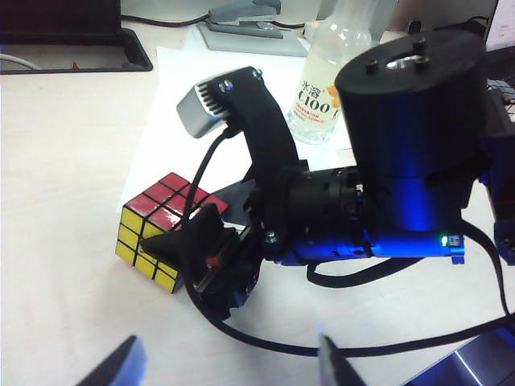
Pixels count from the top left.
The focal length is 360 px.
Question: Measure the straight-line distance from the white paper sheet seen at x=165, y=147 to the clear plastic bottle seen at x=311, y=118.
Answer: They're about 7.0 inches apart.

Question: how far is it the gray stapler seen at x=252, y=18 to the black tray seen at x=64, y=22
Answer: About 11.3 inches, straight-line.

